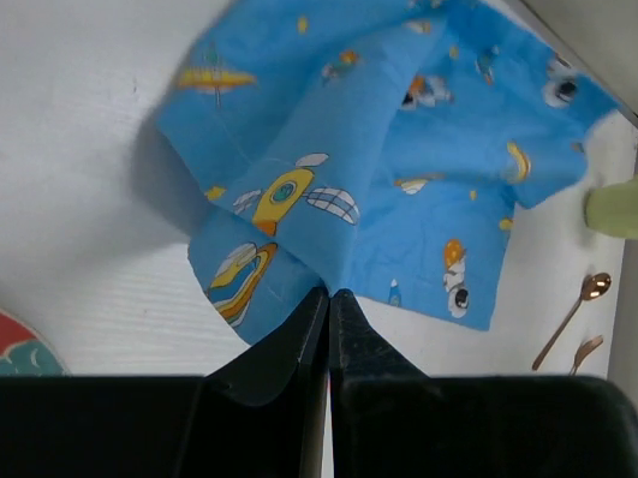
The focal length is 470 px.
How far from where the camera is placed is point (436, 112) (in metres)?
0.418

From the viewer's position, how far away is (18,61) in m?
0.249

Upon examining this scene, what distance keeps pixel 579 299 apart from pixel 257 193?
2.006 feet

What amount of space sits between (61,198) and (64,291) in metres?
0.051

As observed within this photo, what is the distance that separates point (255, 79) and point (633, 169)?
720mm

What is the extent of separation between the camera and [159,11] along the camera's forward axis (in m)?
0.289

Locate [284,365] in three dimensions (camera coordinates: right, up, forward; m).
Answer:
(-0.006, -0.023, 0.084)

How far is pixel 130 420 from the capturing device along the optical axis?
0.033 m

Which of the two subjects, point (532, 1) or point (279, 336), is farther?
point (532, 1)

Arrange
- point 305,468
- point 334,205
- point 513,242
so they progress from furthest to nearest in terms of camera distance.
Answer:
point 513,242
point 334,205
point 305,468

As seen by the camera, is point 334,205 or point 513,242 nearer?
point 334,205

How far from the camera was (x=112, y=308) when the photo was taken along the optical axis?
0.924 feet

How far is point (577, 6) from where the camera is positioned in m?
0.551

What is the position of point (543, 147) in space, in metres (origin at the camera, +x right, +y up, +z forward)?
(0.228, 0.093, 0.464)

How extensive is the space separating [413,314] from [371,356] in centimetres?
36.5

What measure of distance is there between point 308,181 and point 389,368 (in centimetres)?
13.6

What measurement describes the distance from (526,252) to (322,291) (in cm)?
49.0

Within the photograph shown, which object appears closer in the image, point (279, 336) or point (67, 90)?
point (279, 336)

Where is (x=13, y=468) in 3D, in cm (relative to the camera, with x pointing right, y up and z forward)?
(-2.0, -1.5, 3.1)

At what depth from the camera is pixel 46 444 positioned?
32mm

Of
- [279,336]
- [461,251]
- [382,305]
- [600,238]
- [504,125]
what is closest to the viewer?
[279,336]

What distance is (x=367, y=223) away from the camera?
0.397 meters

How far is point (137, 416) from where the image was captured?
0.033 metres
